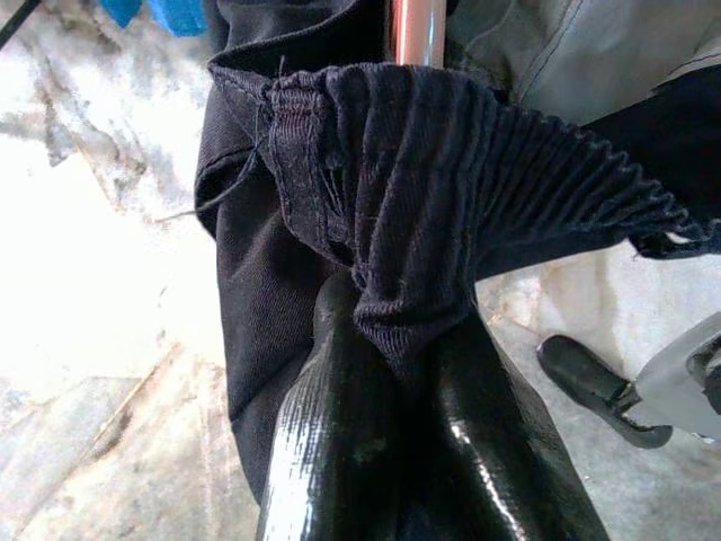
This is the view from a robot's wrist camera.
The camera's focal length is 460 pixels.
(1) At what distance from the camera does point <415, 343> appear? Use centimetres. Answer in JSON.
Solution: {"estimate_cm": 6.1}
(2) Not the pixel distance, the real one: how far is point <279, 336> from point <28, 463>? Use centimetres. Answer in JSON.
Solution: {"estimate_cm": 80.6}
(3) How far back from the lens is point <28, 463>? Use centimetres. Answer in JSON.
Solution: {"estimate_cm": 68.6}
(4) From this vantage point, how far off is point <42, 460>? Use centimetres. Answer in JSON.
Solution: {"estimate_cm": 68.5}
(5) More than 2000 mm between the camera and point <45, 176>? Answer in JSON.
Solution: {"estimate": false}
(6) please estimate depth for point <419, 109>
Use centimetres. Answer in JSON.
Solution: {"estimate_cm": 6.1}
